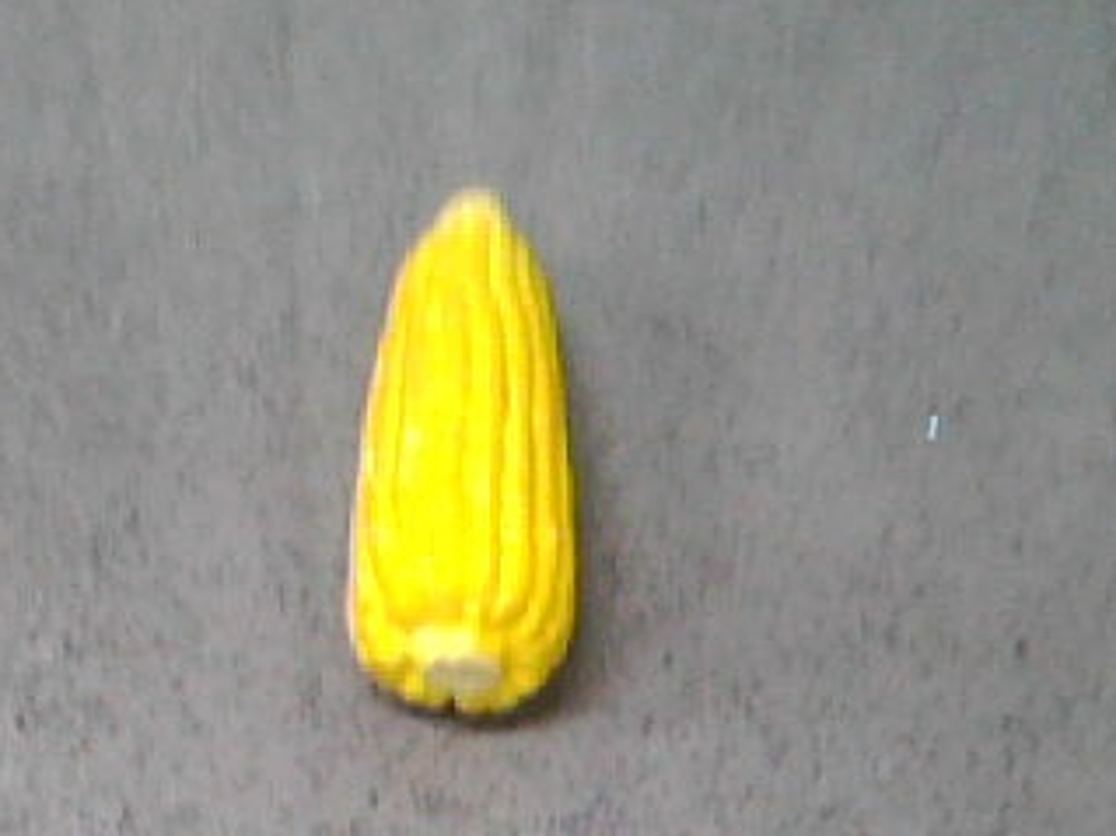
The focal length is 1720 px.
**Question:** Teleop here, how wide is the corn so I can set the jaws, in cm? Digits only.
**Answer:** 4.8

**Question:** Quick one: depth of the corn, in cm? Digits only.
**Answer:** 37.6

